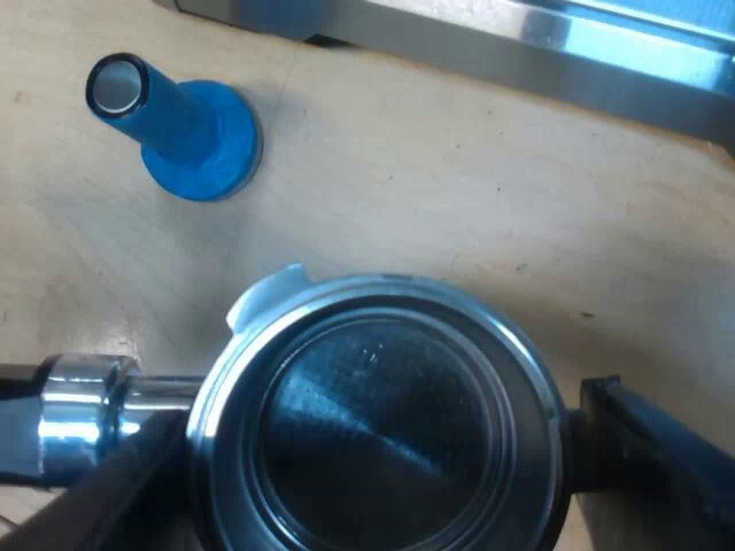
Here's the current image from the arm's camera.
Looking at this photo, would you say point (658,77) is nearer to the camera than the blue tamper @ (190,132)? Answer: Yes.
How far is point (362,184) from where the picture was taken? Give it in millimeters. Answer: Approximately 286 millimeters.
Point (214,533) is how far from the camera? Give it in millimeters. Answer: Approximately 103 millimeters.
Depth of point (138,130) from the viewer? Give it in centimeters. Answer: Approximately 24.3 centimeters.
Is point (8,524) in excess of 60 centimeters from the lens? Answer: No.
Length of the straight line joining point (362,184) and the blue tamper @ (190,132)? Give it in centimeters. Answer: Approximately 7.0 centimeters.
